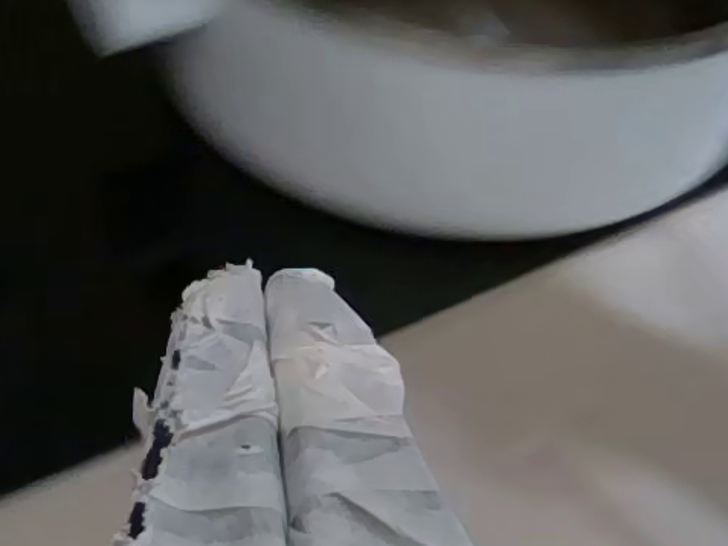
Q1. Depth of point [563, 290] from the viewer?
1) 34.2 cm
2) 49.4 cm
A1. 2

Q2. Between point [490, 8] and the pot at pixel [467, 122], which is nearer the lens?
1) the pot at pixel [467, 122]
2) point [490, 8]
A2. 1

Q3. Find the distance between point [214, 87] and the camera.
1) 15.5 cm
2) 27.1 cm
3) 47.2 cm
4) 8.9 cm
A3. 3

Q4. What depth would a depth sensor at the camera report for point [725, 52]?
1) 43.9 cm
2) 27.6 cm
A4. 1

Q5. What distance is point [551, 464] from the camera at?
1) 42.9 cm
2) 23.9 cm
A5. 1

